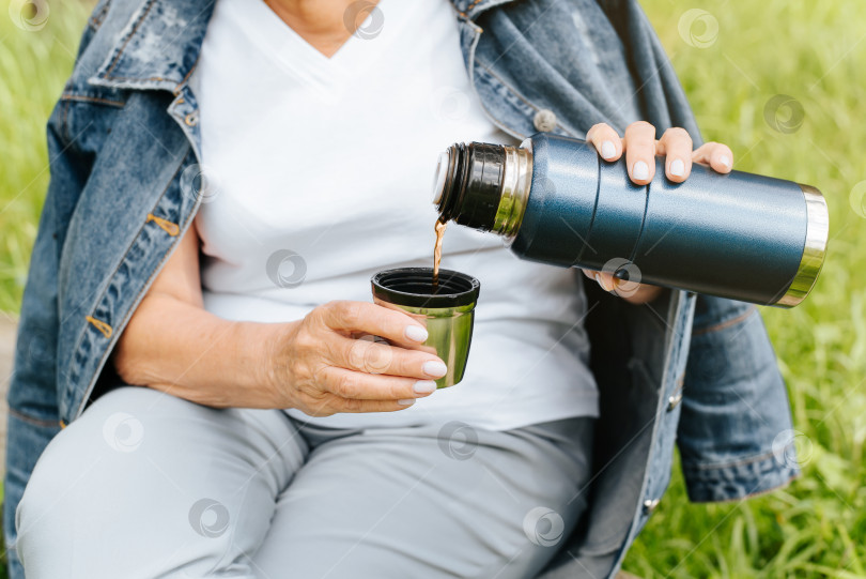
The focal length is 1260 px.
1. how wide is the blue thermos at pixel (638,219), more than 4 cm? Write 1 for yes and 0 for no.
1
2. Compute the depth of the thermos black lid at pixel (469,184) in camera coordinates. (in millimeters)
That's 777 mm.
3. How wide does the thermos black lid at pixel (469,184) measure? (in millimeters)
About 51 mm.
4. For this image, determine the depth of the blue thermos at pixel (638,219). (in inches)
Estimated at 31.7 in.
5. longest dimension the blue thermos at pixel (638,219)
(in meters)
Maybe 0.255 m.
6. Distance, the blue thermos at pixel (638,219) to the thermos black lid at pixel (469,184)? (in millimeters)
My estimate is 114 mm.
